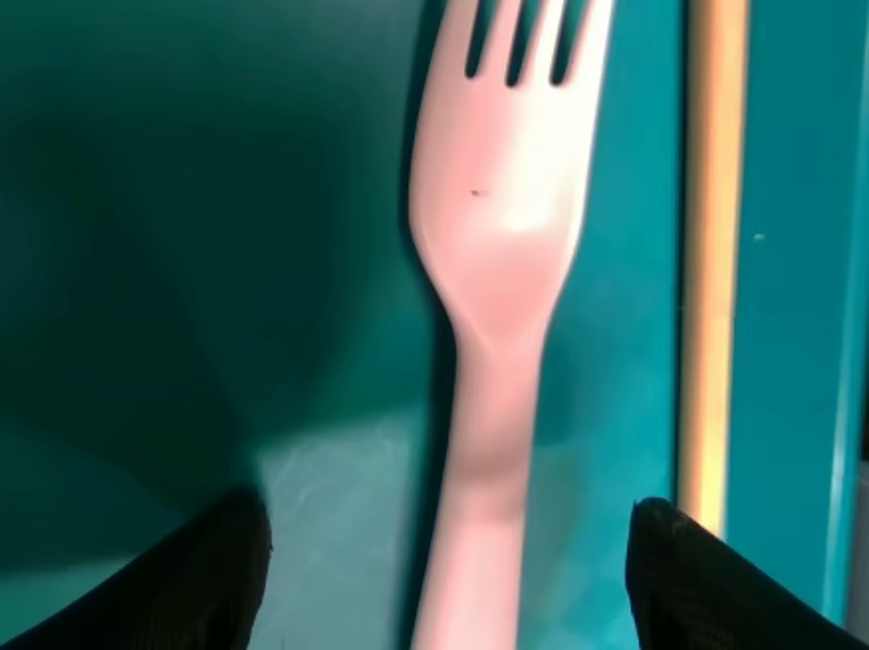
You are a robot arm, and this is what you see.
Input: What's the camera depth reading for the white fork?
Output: Estimated at 8.6 centimeters.
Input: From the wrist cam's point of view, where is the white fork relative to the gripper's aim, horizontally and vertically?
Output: Move the gripper 0.8 centimeters right and 5.3 centimeters up.
